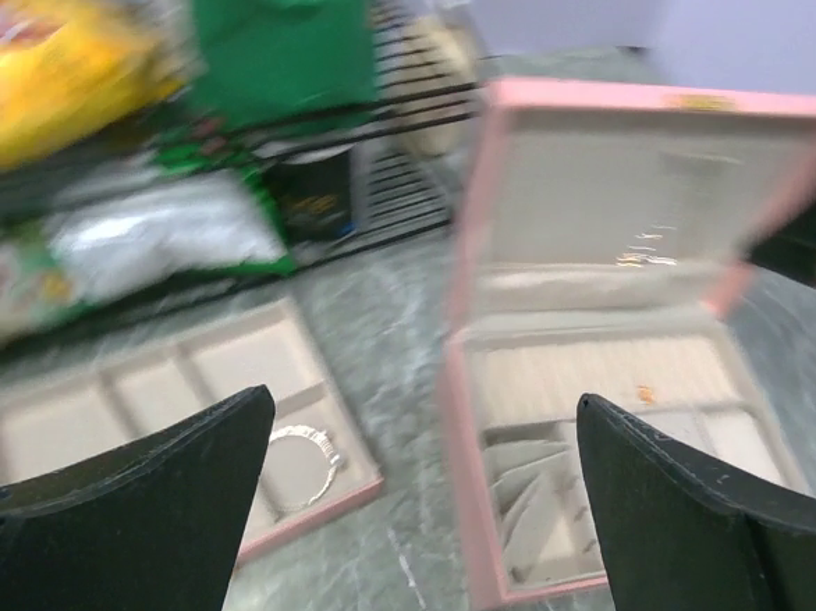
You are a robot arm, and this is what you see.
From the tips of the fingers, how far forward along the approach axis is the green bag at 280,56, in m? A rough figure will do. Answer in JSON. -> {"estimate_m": 0.24}
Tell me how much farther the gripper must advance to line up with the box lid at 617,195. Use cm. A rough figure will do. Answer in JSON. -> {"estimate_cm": 20}
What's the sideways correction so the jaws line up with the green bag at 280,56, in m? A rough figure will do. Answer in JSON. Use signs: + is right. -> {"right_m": -0.09}
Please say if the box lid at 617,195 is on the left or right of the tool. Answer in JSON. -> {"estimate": "right"}
